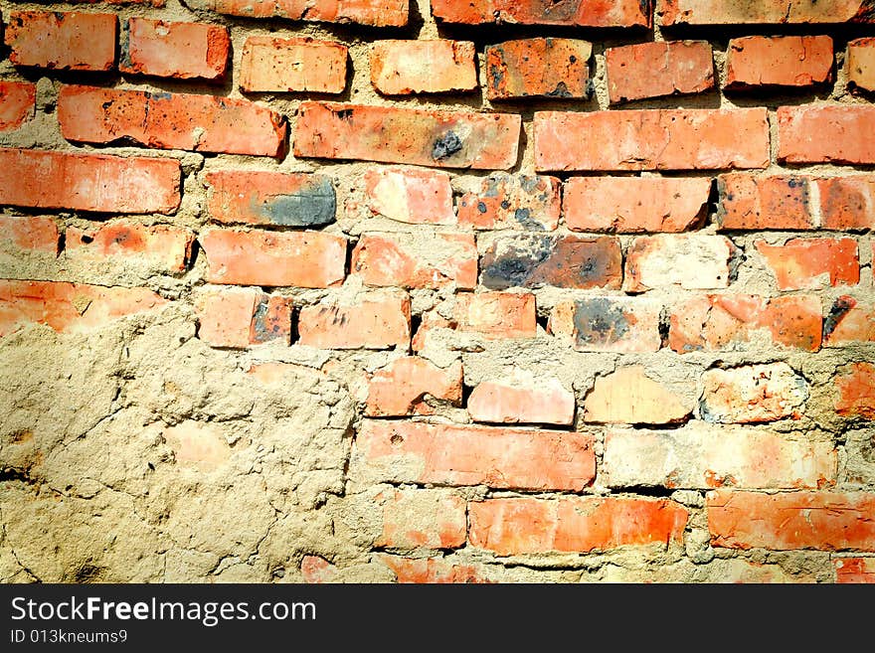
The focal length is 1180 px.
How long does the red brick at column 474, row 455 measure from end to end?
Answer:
0.8 ft
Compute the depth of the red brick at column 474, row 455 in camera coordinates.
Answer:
4.0 ft
